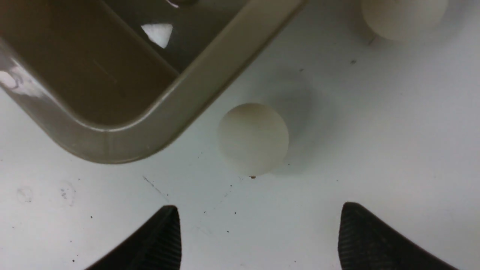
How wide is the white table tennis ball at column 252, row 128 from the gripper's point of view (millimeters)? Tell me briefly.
roughly 36mm

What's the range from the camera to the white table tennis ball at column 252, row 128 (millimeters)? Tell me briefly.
The white table tennis ball at column 252, row 128 sits about 168mm away.

